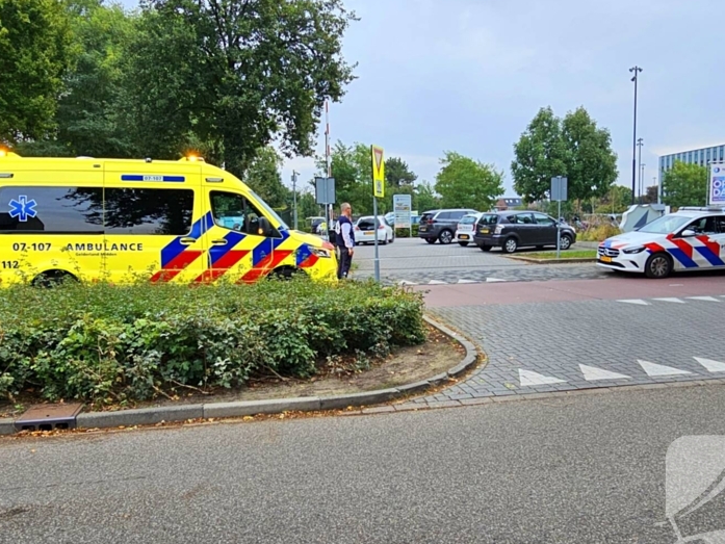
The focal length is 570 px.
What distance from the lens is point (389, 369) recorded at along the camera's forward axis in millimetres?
6104

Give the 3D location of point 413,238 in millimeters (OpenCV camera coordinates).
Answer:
(3567, -2340, 39229)

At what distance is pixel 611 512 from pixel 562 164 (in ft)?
133

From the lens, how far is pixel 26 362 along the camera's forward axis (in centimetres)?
510

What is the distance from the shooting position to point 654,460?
391cm

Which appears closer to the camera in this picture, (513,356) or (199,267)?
(513,356)

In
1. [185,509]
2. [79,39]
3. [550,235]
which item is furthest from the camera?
[79,39]

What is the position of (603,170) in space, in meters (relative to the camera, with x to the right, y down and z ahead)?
(17.91, -7.58, 41.45)

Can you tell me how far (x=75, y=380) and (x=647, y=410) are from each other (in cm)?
499

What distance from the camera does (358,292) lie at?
716 cm

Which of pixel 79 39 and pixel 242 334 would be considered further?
pixel 79 39

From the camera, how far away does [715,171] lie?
34.1m

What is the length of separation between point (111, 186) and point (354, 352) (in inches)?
222

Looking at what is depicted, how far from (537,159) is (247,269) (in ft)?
118

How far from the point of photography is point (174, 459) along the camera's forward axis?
13.6ft

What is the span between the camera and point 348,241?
12.9 meters

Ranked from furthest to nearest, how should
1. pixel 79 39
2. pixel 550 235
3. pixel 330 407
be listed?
pixel 79 39, pixel 550 235, pixel 330 407

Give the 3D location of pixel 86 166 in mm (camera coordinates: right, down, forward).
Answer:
(-4581, -1756, 9444)

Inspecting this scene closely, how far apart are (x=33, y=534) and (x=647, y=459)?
385 cm

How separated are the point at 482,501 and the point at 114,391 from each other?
345cm

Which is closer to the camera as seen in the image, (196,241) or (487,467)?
(487,467)

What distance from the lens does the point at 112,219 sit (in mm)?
9519

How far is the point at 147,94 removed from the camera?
21.0m
